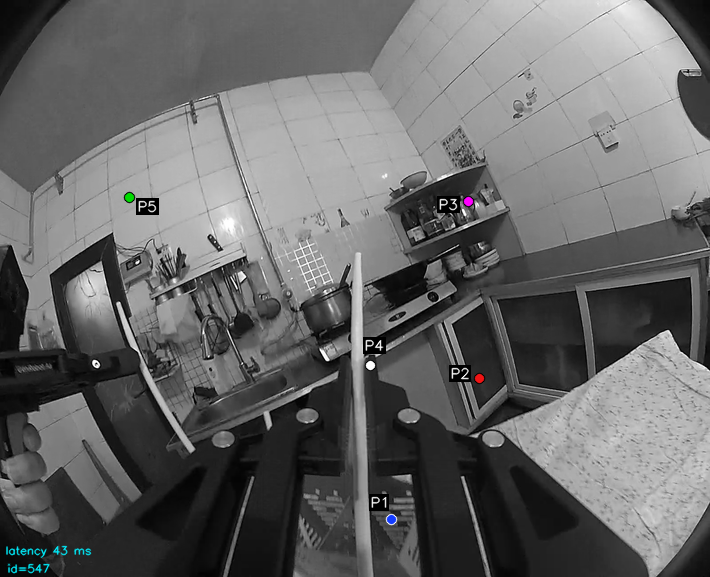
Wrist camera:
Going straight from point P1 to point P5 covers 1930 mm.
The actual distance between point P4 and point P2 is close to 1312 mm.
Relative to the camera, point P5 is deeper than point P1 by 1002 mm.
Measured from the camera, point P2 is 1206 mm away.
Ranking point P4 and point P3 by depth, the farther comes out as point P3.
